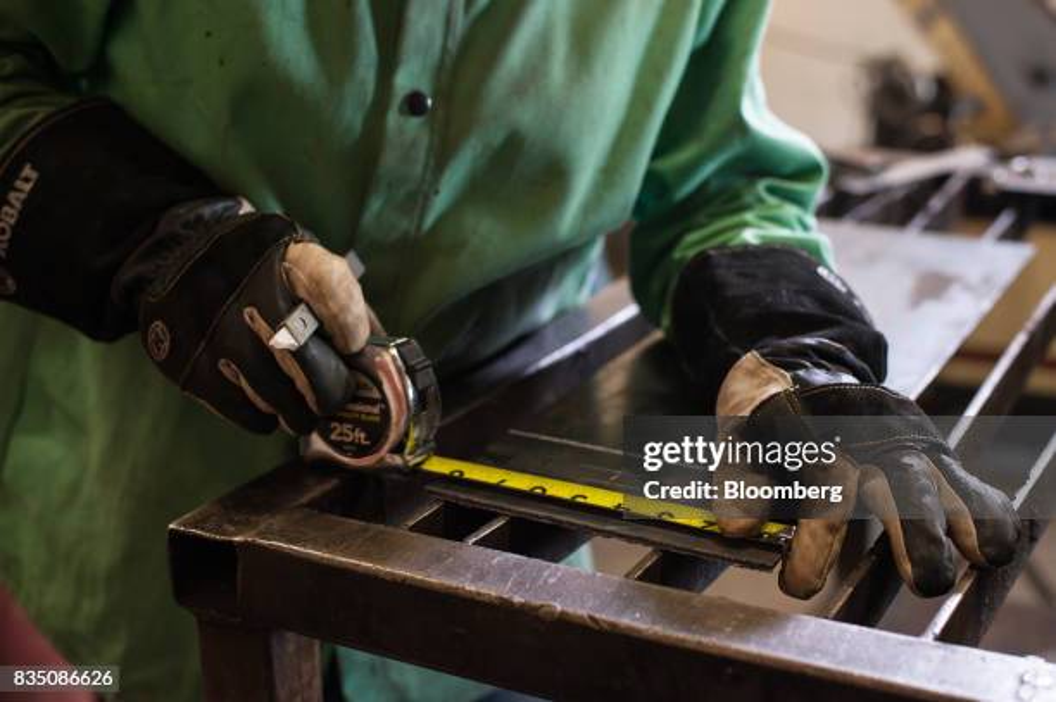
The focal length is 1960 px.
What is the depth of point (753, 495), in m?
1.05
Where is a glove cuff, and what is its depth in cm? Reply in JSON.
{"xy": [772, 316], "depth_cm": 121.5}
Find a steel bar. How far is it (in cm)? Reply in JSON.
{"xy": [611, 525], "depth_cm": 107.5}
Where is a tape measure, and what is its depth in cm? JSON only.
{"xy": [589, 497], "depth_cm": 110.3}
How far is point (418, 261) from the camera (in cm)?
124.1
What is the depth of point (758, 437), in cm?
108.9
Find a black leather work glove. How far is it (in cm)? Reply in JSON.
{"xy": [839, 378], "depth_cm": 112.1}
